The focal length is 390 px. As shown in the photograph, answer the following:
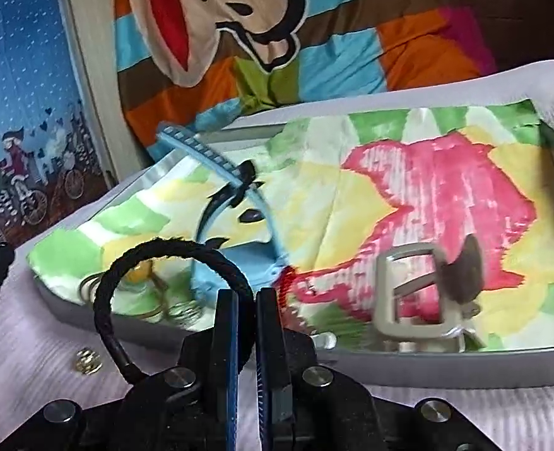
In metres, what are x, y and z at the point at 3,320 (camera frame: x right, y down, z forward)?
(-0.174, 0.065, 0.200)

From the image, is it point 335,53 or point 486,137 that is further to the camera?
point 335,53

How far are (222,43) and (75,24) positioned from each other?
0.515 m

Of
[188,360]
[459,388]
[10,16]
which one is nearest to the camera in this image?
[188,360]

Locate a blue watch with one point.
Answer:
(230, 212)

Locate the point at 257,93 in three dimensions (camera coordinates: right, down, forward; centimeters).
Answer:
(-6.0, -42.3, 120.1)

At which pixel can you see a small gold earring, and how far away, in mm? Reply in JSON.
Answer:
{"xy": [86, 360], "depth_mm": 179}

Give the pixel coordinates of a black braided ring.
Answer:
[142, 282]

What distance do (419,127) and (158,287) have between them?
24.6cm

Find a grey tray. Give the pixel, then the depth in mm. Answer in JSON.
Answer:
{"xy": [520, 367], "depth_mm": 118}

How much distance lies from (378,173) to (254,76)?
101.1 centimetres

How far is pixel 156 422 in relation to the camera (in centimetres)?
6.6

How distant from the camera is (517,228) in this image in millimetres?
215

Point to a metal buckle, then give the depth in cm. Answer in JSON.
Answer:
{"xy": [416, 300], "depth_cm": 18.7}

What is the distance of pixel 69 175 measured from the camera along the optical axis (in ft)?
3.295

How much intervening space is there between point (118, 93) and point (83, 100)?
17.5cm

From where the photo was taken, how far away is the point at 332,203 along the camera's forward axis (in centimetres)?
28.7

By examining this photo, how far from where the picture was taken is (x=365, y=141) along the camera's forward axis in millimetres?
328

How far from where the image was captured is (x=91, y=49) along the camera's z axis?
1129mm

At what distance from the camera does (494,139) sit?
28.0 centimetres

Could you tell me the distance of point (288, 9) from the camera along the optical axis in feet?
4.058

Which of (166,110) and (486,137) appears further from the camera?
(166,110)
